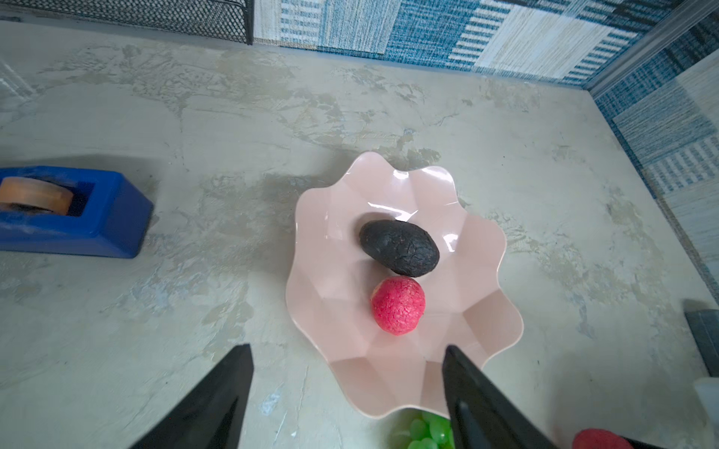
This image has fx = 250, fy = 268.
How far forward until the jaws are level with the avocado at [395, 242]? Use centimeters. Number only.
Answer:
16.7
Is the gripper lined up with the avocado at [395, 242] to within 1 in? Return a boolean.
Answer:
False
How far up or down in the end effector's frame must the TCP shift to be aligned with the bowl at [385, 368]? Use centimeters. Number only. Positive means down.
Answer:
14.4
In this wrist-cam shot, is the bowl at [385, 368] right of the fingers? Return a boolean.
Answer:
True
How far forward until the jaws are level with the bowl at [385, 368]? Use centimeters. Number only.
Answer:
9.4
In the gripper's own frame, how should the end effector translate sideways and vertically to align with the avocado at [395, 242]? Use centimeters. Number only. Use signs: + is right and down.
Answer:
5.5, 5.5
